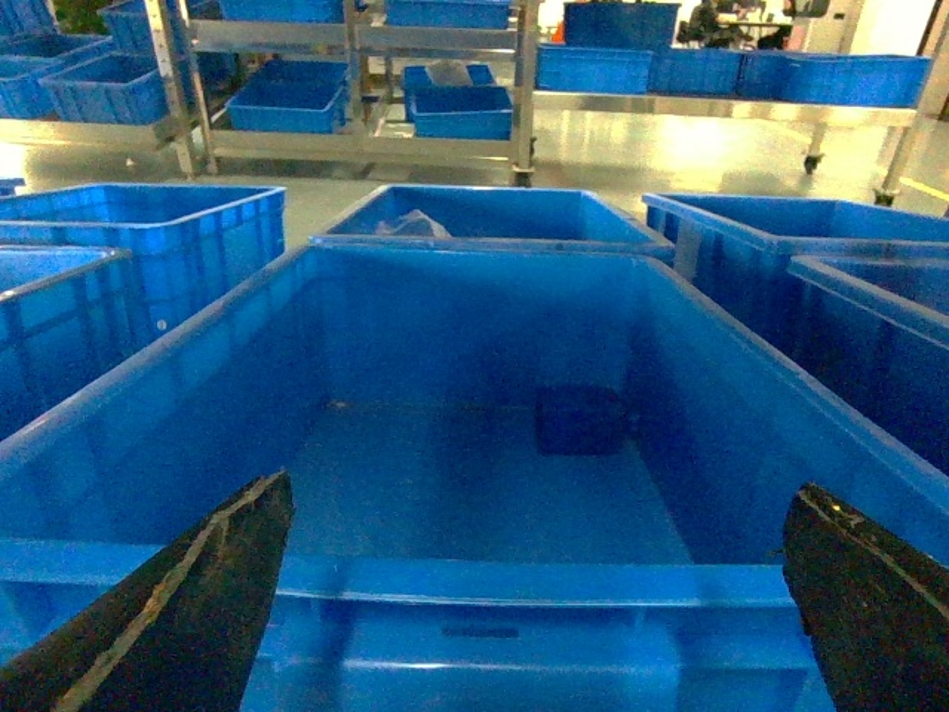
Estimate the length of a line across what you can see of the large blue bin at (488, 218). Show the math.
Physical size ≈ 34.9 cm
Edges: (347, 210), (646, 227)
Apparent size = √((646 - 347)² + (227 - 210)²) = 299 px
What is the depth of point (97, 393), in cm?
24.6
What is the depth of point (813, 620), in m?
0.093
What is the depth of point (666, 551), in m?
0.408
